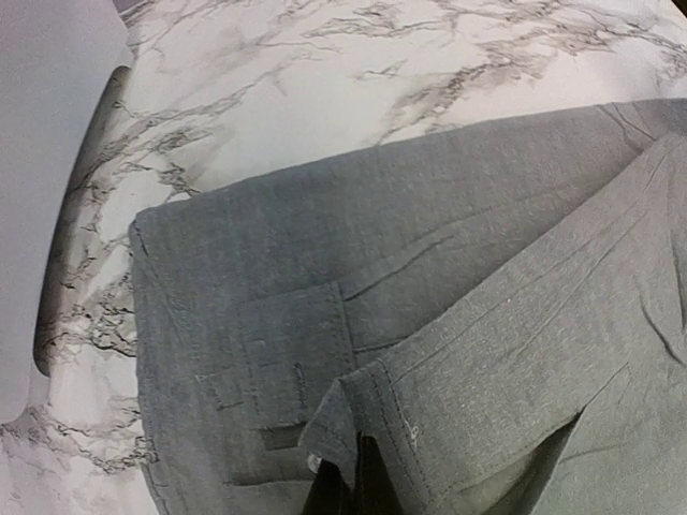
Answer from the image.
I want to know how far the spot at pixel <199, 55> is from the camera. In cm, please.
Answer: 21.8 cm
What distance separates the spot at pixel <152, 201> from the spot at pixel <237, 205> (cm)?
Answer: 6.2 cm
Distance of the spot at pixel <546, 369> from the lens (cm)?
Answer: 13.7 cm
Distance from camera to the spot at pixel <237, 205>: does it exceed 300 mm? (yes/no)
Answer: no
